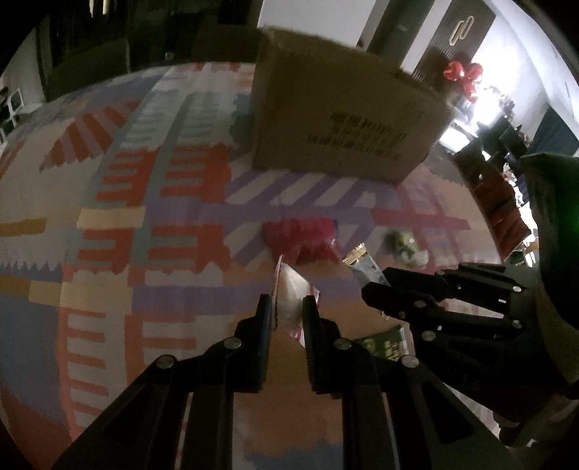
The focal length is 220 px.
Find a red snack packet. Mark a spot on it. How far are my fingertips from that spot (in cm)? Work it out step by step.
Where the fingertips would meet: at (286, 303), depth ≈ 13.1 cm
Red snack packet: at (304, 240), depth ≈ 19.1 cm
Forward = object depth - fingertip depth = 19.1 - 13.1 = 6.0 cm
Right of the fingertips ≈ 1.5 cm
Down from the fingertips ≈ -3.9 cm
Total distance = √(forward² + right² + down²) = √(6.0² + 1.5² + (-3.9)²) = 7.3 cm
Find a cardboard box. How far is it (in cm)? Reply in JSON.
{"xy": [330, 108], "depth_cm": 18.4}
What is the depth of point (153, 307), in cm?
16.1
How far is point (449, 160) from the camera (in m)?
0.447
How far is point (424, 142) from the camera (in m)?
0.225
